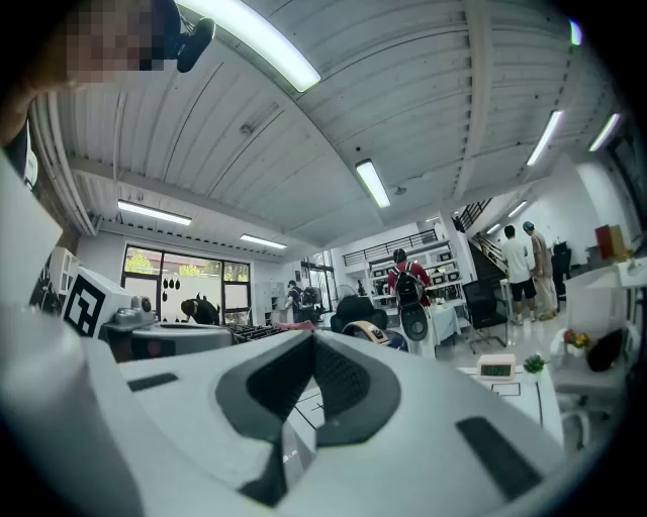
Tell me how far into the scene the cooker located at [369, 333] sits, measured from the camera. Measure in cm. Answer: 36.2 centimetres.
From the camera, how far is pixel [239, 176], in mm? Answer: 1810 millimetres.
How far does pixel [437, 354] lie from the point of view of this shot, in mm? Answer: 1743 millimetres.
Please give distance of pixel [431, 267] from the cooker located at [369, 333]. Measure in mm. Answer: 3148 millimetres.
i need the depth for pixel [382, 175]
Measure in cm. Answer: 213.6 centimetres.
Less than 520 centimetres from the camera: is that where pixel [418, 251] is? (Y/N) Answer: Y.
